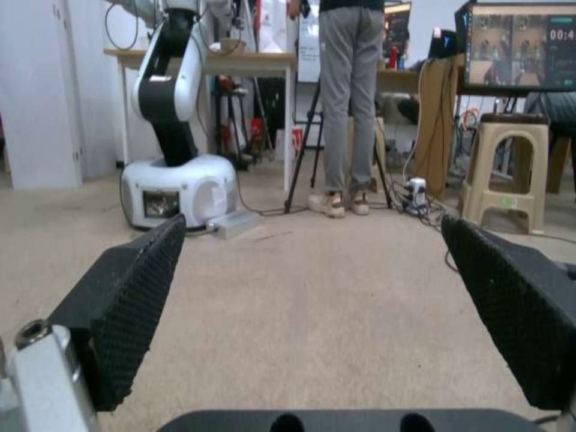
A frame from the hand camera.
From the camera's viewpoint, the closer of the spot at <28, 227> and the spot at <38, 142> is the spot at <28, 227>.
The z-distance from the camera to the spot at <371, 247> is 120 centimetres.
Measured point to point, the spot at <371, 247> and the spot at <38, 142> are 193 centimetres apart.
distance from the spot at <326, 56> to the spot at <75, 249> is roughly 123 centimetres
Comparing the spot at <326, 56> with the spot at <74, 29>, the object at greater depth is the spot at <74, 29>.
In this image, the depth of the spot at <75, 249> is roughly 110 centimetres.
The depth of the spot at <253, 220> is 137 centimetres.
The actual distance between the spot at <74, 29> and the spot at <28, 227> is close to 106 centimetres.
